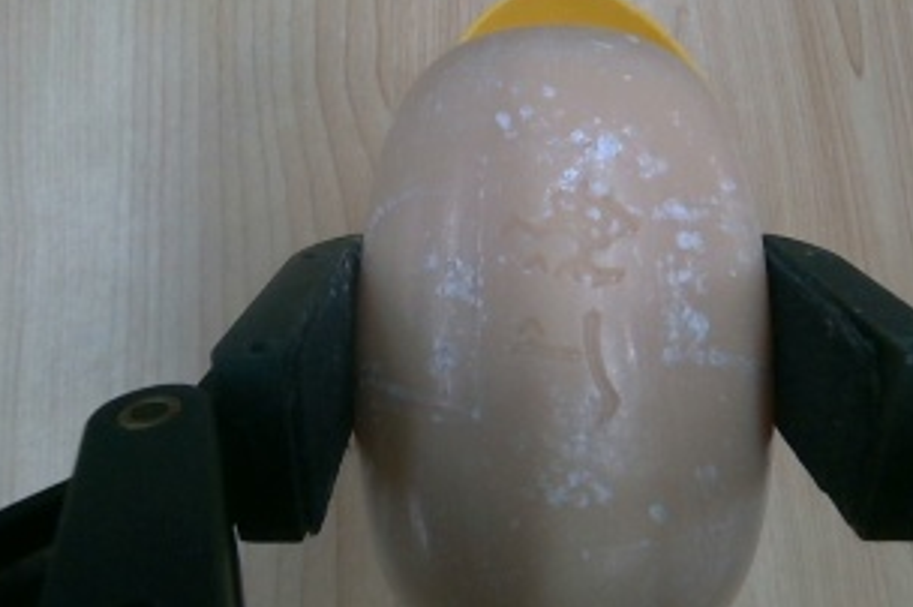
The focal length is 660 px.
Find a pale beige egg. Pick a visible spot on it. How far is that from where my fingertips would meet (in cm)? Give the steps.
Where the fingertips would meet: at (558, 287), depth ~ 11.2 cm
Pale beige egg: at (563, 301), depth ~ 7.4 cm
Ahead = object depth - fingertip depth = 7.4 - 11.2 = -3.8 cm
Right of the fingertips ~ -0.2 cm
Down from the fingertips ~ -0.1 cm
Distance = sqrt(ahead**2 + right**2 + down**2) = sqrt((-3.8)**2 + (-0.2)**2 + (-0.1)**2) = 3.8 cm
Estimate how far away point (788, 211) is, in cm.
20.3
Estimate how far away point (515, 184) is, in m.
0.078
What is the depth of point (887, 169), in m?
0.209
